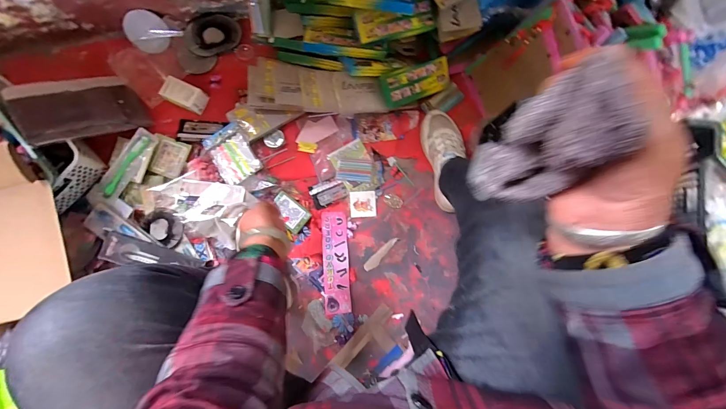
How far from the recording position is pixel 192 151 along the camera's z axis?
73.5 centimetres

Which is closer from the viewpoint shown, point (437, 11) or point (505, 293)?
point (505, 293)

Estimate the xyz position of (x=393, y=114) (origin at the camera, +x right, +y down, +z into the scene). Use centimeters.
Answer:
(7.6, -22.6, 76.4)

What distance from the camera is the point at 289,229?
71.0cm

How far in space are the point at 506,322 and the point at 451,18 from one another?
64.3 centimetres

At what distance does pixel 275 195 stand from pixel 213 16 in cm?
48.4

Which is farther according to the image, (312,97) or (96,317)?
(312,97)

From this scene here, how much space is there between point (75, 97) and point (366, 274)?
765 millimetres

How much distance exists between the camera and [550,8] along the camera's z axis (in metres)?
0.568

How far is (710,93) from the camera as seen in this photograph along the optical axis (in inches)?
31.24

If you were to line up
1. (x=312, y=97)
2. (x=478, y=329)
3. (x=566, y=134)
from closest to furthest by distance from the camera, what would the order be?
(x=566, y=134), (x=478, y=329), (x=312, y=97)

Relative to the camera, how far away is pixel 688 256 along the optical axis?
177 millimetres

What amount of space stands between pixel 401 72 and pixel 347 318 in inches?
22.81

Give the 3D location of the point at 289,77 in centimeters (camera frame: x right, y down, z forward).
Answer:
(-16.3, -28.2, 67.7)

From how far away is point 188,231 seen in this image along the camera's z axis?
690mm

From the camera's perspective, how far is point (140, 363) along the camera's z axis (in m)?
0.277

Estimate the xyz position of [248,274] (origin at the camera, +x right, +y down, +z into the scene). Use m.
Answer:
(-0.132, 0.080, 0.350)

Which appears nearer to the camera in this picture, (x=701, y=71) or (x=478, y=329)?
(x=478, y=329)

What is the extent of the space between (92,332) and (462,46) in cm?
88.1

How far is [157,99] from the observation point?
772 millimetres

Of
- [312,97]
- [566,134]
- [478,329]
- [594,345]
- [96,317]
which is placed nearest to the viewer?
[566,134]

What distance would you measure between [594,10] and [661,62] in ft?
0.499

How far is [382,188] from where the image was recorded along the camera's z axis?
751 mm
